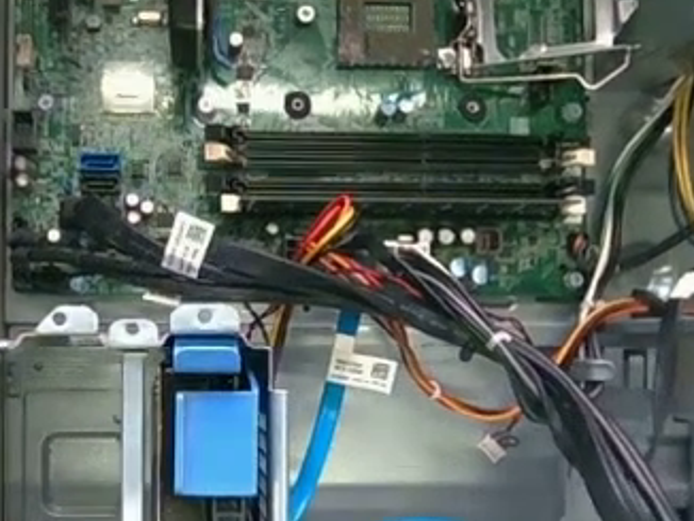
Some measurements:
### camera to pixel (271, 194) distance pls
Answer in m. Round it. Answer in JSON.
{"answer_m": 0.34}

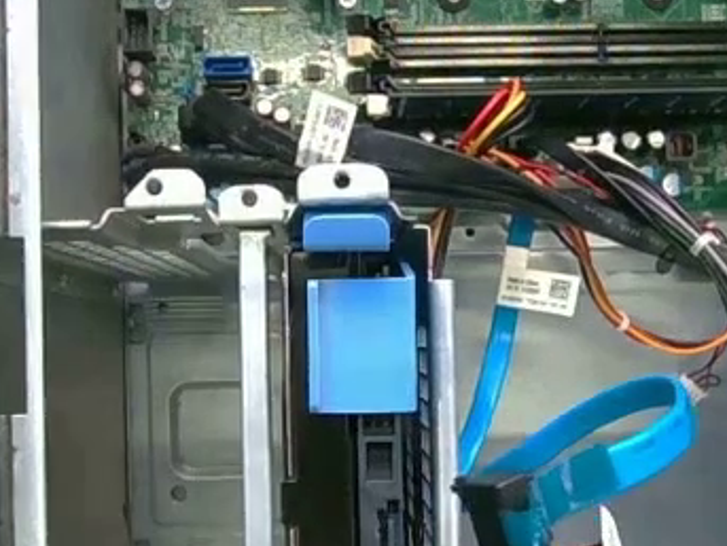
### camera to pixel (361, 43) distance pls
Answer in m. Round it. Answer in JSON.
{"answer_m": 0.29}

